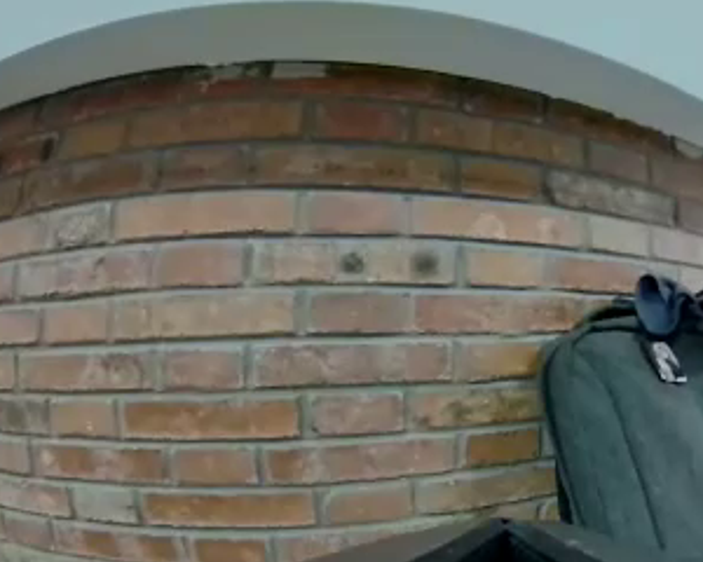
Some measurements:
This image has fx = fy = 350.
**distance point column 519, row 303 and the backpack at column 666, row 448
(Unit: inches)**
9.8 inches

**Looking at this photo, what's the depth of the backpack at column 666, row 448 in inches?**
8.0 inches

**Calculate the distance from point column 512, row 62 to point column 587, row 190. (Unit: inches)**
8.0 inches

**What is the direct line distance between point column 542, row 120 and point column 198, row 225 in inches?**
18.0 inches

**How much distance separates the camera from point column 214, row 293 in inches?**
17.1 inches

**Depth to point column 519, row 303, please. (Unit: inches)**
16.1 inches

**What distance is point column 512, row 62 from the camera at in inches?**
13.8 inches

**Tell me how far into the scene point column 587, row 190 sits, measured from the camera. (Unit: inches)**
16.4 inches

